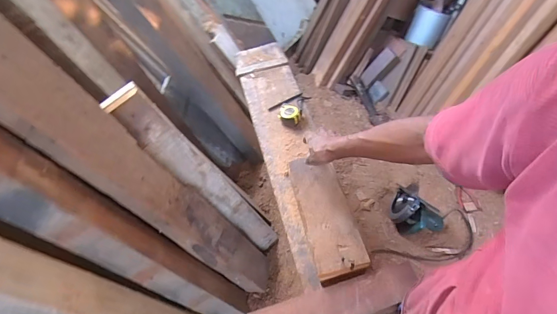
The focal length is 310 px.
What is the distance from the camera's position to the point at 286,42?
184.0cm

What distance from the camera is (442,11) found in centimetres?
162.8

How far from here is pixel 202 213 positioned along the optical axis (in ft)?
2.958

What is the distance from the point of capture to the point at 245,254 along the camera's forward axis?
107.4 centimetres

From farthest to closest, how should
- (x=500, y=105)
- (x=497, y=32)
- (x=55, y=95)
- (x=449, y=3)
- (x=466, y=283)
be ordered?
(x=449, y=3)
(x=497, y=32)
(x=55, y=95)
(x=466, y=283)
(x=500, y=105)

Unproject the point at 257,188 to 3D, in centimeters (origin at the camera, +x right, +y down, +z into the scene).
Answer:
(-9.4, 14.4, 144.5)

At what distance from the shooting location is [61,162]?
0.636 m

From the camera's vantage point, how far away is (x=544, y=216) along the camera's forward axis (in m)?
0.220

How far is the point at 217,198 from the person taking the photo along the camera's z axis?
1013mm

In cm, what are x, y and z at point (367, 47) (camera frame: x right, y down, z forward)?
(49.4, -60.5, 174.0)

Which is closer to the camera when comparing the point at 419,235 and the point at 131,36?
the point at 131,36

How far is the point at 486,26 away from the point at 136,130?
141.9cm

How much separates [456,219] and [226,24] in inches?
53.93

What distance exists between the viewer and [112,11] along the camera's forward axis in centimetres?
101.7

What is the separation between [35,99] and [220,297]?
721 millimetres

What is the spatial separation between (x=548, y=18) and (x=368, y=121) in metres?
0.816

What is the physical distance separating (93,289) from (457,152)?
741mm

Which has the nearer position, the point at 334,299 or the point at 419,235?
the point at 334,299

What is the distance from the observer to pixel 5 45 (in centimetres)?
51.3

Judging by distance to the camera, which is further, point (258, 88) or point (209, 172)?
point (258, 88)

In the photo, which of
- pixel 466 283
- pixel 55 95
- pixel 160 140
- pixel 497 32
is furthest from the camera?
pixel 497 32

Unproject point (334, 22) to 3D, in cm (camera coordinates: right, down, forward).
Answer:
(33.6, -80.1, 187.1)

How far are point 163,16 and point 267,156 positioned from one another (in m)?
0.612
